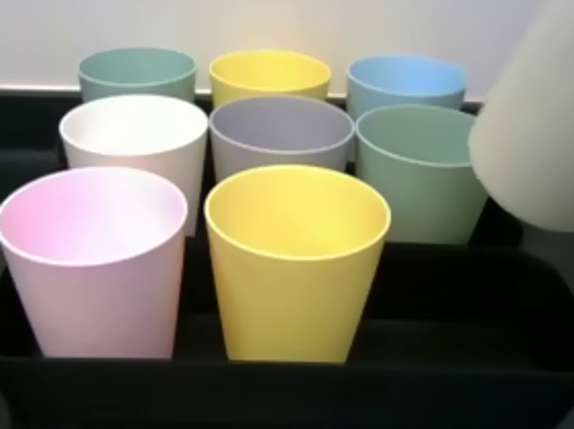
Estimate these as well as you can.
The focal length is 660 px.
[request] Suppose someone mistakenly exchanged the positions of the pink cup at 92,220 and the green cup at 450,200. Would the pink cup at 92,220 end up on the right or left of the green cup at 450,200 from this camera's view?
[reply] Right.
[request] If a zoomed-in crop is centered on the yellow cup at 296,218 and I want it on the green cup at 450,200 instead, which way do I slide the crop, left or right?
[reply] Right.
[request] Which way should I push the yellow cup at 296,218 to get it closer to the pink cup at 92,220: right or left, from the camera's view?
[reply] Left.
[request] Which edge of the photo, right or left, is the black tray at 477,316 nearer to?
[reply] Right.
